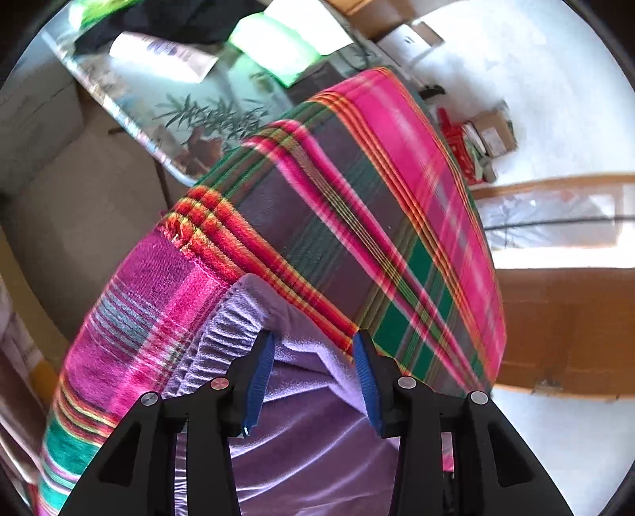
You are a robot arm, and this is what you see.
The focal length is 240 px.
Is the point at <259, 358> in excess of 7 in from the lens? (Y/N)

N.

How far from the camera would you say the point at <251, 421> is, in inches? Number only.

3

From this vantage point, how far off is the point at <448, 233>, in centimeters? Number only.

27

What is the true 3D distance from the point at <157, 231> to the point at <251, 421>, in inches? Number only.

4

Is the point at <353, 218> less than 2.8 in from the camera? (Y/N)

N.

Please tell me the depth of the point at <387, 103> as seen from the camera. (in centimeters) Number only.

20

